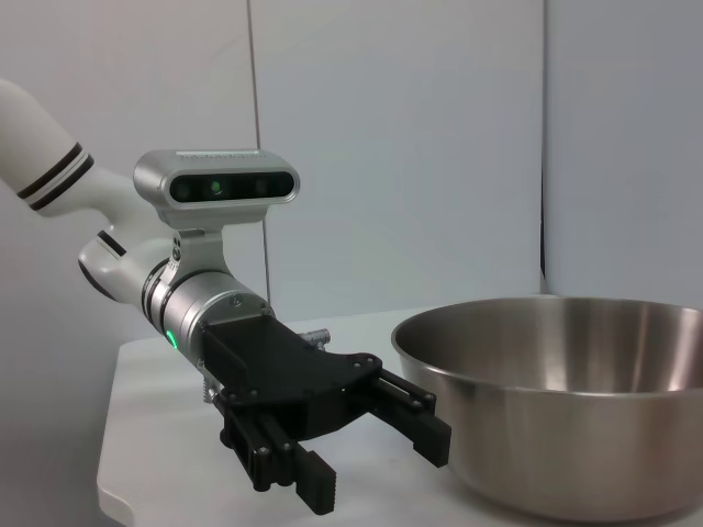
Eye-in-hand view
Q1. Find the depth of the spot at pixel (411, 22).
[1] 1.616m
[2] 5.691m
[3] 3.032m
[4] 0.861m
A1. [4] 0.861m

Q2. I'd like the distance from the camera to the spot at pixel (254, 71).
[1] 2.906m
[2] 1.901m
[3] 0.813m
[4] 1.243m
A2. [3] 0.813m

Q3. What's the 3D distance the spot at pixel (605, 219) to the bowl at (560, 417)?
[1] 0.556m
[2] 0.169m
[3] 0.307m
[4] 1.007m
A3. [1] 0.556m

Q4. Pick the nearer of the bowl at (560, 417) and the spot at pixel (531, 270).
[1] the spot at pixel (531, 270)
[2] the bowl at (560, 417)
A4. [2] the bowl at (560, 417)

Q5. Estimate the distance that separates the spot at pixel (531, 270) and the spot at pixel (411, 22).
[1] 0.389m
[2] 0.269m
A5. [1] 0.389m

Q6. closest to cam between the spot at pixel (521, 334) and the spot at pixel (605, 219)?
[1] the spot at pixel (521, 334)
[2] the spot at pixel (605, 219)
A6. [1] the spot at pixel (521, 334)

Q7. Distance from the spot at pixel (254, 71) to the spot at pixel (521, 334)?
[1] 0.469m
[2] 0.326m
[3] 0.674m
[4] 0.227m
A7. [1] 0.469m

